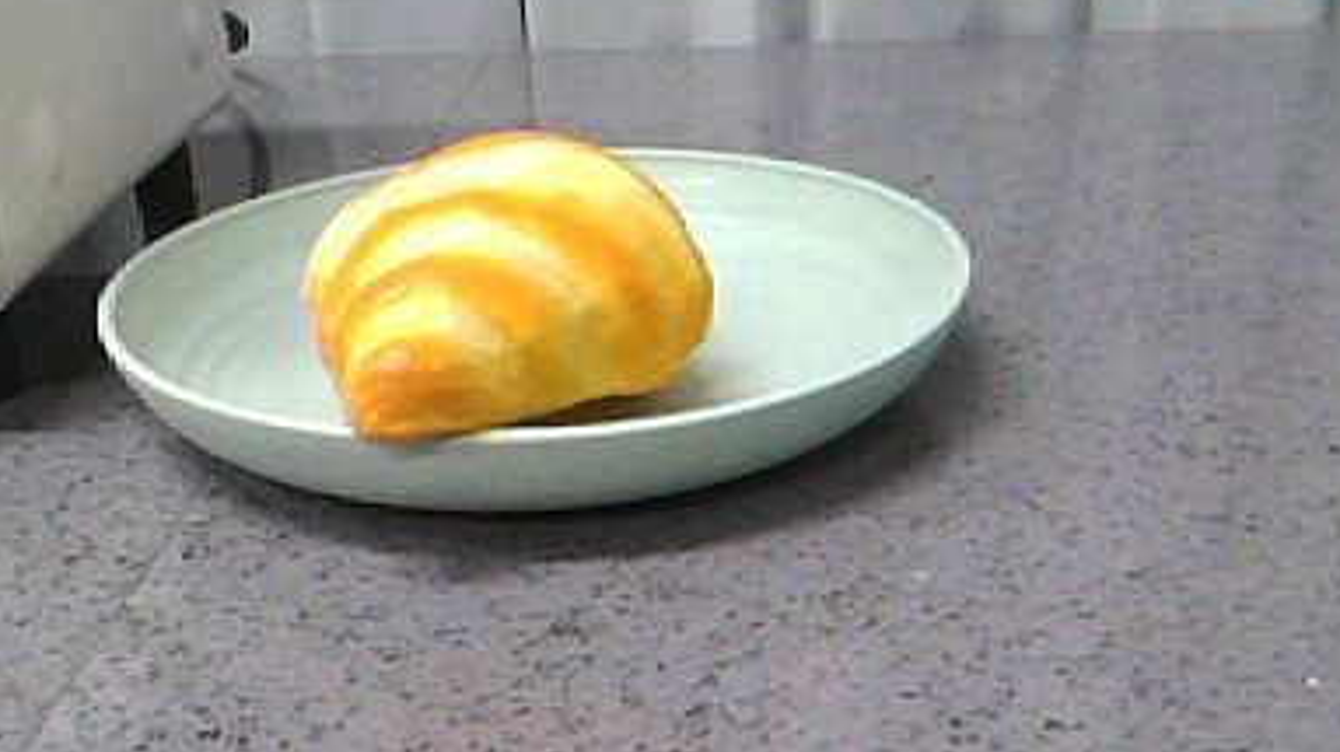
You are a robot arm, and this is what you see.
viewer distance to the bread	31.5 cm
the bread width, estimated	7.8 cm
